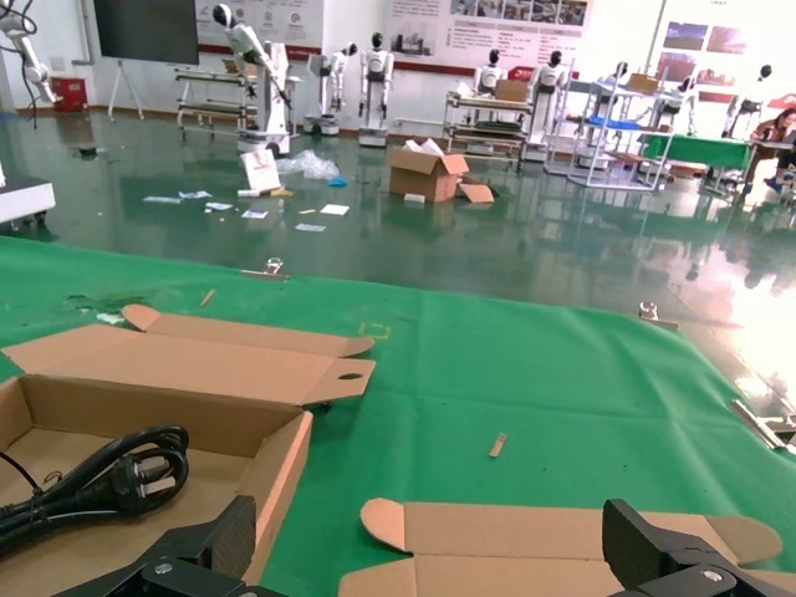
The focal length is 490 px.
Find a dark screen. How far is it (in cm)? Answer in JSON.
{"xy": [143, 27], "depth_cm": 541.1}
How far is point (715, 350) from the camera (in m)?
2.378
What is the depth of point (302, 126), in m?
6.033
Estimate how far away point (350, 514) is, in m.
0.363
